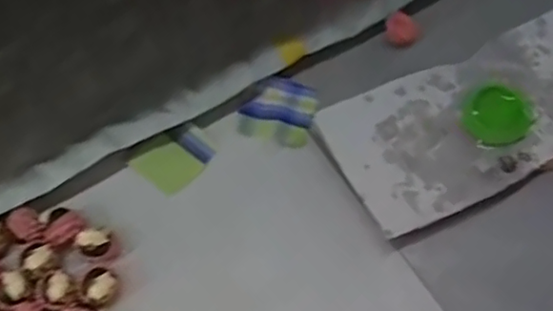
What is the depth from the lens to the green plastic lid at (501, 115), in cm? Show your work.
Edges: (460, 117), (534, 117)
Physical size across the view ≈ 4.1 cm
Size in pixels = 534 - 460 = 74 px
Focal length ≈ 590 px
Depth = focal length * physical size / size in pixels = 590 * 4.1 / 74 = 32.7 cm
